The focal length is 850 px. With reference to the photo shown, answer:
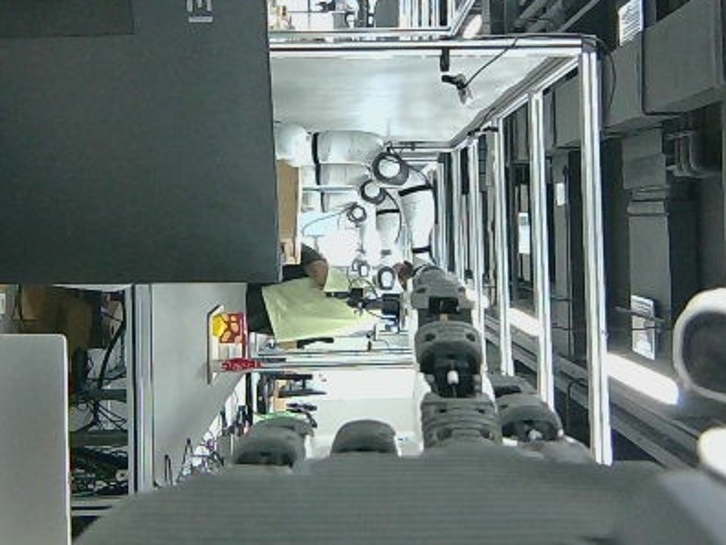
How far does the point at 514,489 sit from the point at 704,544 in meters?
0.033

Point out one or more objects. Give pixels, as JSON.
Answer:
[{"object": "hall", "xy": [363, 167]}]

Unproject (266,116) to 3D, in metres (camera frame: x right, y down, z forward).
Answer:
(-0.078, -0.126, 0.684)

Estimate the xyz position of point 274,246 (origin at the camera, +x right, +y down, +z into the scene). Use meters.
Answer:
(-0.076, -0.022, 0.723)

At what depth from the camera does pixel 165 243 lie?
0.723 m

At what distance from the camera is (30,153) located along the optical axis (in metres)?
0.699

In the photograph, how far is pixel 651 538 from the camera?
0.257ft

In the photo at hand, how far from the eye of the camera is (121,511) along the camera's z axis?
0.334ft

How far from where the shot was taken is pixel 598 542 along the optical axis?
3.52 inches

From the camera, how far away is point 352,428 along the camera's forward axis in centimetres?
18.5

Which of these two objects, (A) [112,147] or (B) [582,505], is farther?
(A) [112,147]

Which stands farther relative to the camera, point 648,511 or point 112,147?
point 112,147

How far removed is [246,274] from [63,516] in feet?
1.134

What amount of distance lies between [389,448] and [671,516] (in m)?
0.094

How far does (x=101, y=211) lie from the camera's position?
2.344 ft

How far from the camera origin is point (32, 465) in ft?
2.811

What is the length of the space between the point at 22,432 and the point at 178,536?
2.713 ft

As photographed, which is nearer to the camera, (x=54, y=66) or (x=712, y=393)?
(x=712, y=393)
